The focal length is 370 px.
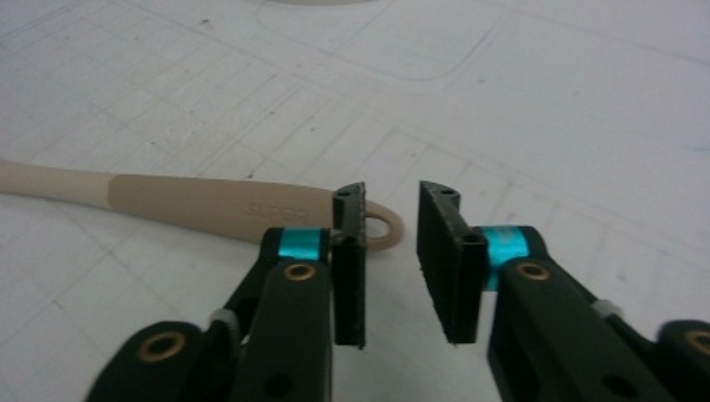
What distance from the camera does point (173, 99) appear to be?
195 millimetres

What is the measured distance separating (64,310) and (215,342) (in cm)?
11.1

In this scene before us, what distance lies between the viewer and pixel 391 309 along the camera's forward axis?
0.414ft

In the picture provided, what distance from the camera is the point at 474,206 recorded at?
14.8 centimetres

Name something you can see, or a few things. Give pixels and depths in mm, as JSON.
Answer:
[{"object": "spatula handle", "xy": [193, 205], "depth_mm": 137}]

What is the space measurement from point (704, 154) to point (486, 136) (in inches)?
3.65

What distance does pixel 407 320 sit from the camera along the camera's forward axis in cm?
12.4

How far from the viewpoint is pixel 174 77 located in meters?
0.20

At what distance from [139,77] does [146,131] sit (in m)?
0.05

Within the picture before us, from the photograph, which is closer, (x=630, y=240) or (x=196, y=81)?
(x=630, y=240)

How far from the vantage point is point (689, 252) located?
13.3 centimetres

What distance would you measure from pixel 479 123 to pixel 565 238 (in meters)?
0.07

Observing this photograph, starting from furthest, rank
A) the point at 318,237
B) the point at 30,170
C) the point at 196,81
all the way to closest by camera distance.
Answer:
the point at 196,81, the point at 30,170, the point at 318,237

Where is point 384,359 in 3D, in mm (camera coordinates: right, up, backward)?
(10, -51, -117)

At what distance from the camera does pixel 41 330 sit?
0.416 ft

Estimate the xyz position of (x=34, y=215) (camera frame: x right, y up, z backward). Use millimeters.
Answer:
(-138, -6, -155)

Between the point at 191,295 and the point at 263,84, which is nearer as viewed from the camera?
the point at 191,295

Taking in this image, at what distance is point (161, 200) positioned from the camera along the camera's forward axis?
0.14 metres
